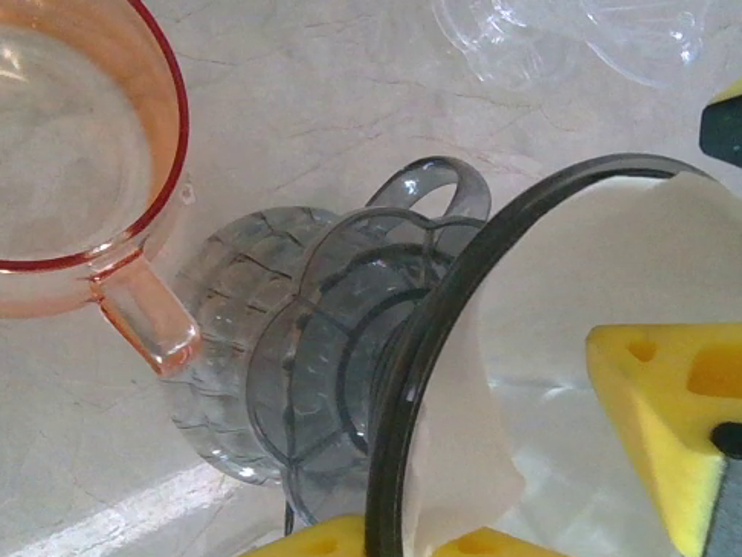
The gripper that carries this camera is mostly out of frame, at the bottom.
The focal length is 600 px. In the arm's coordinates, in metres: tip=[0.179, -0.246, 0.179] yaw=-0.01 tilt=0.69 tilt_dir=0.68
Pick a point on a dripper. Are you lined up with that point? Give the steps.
Dripper: at (318, 363)
Spot straight below the gripper: (166, 400)
Offset right in the image: about 0.017 m
Offset up in the image: about 0.022 m
Image right, in the arm's axes = (cos(yaw), sin(yaw)) = (cos(-0.01), sin(-0.01)) = (1.000, -0.010)
Image up, in the arm's axes = (-sin(yaw), cos(yaw)) = (0.010, 1.000)
Move = offset right * image right + offset up * image up = 0.017 * (1.000, -0.010) + 0.022 * (0.010, 1.000) = (0.017, 0.022) m
Target = tip + move = (0.179, -0.246) + (0.017, 0.022) = (0.196, -0.224) m
Length of the move = sqrt(0.017^2 + 0.022^2) = 0.028 m
Lined up (within 0.02 m)? 0.028 >= 0.02, so no
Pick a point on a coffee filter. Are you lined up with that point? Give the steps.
Coffee filter: at (631, 287)
Spot straight below the gripper: (166, 400)
Offset right in the image: about 0.059 m
Offset up in the image: about 0.041 m
Image right, in the arm's axes = (cos(yaw), sin(yaw)) = (cos(-0.01), sin(-0.01)) = (1.000, -0.010)
Image up, in the arm's axes = (-sin(yaw), cos(yaw)) = (0.010, 1.000)
Move = offset right * image right + offset up * image up = 0.059 * (1.000, -0.010) + 0.041 * (0.010, 1.000) = (0.059, 0.040) m
Target = tip + move = (0.179, -0.246) + (0.059, 0.040) = (0.238, -0.206) m
Length of the move = sqrt(0.059^2 + 0.040^2) = 0.071 m
Lined up (within 0.02 m)? 0.071 >= 0.02, so no
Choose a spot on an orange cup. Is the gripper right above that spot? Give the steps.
Orange cup: at (20, 119)
Spot straight below the gripper: (166, 400)
Offset right in the image: about -0.046 m
Offset up in the image: about 0.100 m
Image right, in the arm's axes = (cos(yaw), sin(yaw)) = (cos(-0.01), sin(-0.01)) = (1.000, -0.010)
Image up, in the arm's axes = (-sin(yaw), cos(yaw)) = (0.010, 1.000)
Move = offset right * image right + offset up * image up = -0.046 * (1.000, -0.010) + 0.100 * (0.010, 1.000) = (-0.045, 0.100) m
Target = tip + move = (0.179, -0.246) + (-0.045, 0.100) = (0.134, -0.146) m
Length of the move = sqrt((-0.045)^2 + 0.100^2) = 0.110 m
Lined up (within 0.02 m)? 0.110 >= 0.02, so no
